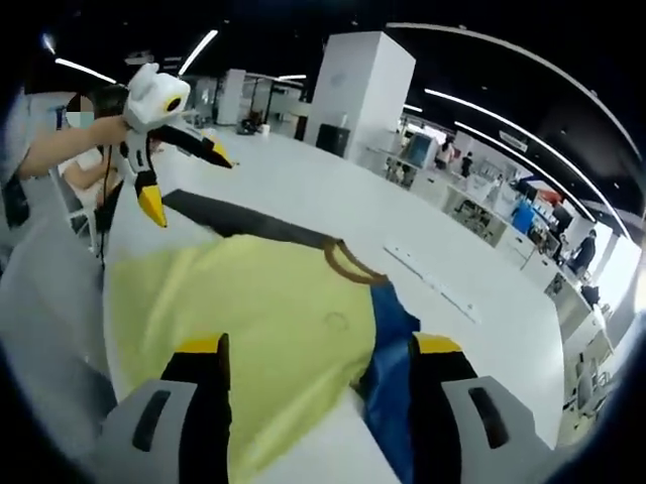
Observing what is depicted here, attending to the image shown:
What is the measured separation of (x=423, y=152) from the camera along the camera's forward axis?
200.3 centimetres

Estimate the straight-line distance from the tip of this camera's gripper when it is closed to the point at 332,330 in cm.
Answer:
15.7

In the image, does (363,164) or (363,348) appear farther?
(363,164)

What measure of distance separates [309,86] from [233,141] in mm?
2704

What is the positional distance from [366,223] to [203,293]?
1.481 feet

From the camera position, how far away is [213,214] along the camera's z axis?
45.0 centimetres

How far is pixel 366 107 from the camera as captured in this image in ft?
7.960

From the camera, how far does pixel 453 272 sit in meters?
0.476

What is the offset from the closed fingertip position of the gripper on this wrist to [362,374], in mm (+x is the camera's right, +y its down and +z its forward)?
(43, 106, 95)

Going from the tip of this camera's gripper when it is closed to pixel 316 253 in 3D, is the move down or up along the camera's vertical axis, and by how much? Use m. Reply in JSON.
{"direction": "up", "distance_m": 0.036}

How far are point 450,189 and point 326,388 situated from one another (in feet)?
8.060

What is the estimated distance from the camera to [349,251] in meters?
0.440

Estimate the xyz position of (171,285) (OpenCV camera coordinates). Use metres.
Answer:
(-0.218, 0.063, 0.259)

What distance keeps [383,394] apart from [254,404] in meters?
0.150

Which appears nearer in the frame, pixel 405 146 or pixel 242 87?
pixel 405 146

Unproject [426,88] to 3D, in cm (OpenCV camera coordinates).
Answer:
(262.2, -376.6, 367.1)

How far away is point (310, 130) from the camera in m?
3.152

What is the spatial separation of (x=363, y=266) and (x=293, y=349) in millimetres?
228

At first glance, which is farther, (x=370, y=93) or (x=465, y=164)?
(x=465, y=164)

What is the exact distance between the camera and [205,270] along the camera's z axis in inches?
12.08

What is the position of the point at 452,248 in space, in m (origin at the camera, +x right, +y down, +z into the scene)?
(0.435, 0.017, 0.595)

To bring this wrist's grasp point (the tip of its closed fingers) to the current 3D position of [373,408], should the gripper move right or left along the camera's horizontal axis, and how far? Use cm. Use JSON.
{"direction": "right", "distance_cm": 5.3}

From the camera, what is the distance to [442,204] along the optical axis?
2.079m

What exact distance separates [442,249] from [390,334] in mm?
409

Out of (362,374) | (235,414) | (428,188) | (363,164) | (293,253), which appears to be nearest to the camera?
(235,414)

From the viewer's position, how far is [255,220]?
46.7 centimetres

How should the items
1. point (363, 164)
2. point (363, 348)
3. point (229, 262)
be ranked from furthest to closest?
1. point (363, 164)
2. point (229, 262)
3. point (363, 348)
